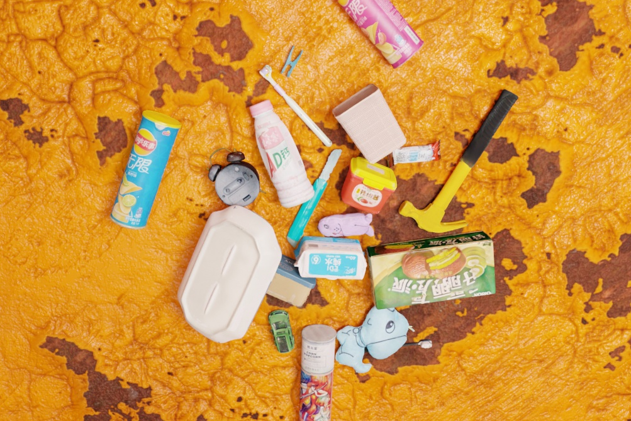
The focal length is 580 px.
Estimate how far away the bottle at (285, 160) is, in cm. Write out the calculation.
Opposite edges: (258, 102), (300, 204)
Actual span ≈ 20.1 cm
Apparent span = √((300 − 258)² + (204 − 102)²) = 110 px
Depth = focal length × actual span ÷ apparent span = 580 × 20.1 ÷ 110 = 106.0 cm
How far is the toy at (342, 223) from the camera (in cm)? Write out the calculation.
Opposite edges: (318, 228), (372, 227)
Actual span ≈ 10.4 cm
Apparent span = √((372 − 318)² + (228 − 227)²) = 54 px
Depth = focal length × actual span ÷ apparent span = 580 × 10.4 ÷ 54 = 111.7 cm
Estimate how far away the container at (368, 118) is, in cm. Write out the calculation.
Opposite edges: (352, 95), (390, 153)
Actual span ≈ 12.5 cm
Apparent span = √((390 − 352)² + (153 − 95)²) = 69 px
Depth = focal length × actual span ÷ apparent span = 580 × 12.5 ÷ 69 = 105.1 cm
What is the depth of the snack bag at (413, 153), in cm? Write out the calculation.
Opposite edges: (392, 157), (439, 149)
Actual span ≈ 8.9 cm
Apparent span = √((439 − 392)² + (157 − 149)²) = 48 px
Depth = focal length × actual span ÷ apparent span = 580 × 8.9 ÷ 48 = 107.5 cm
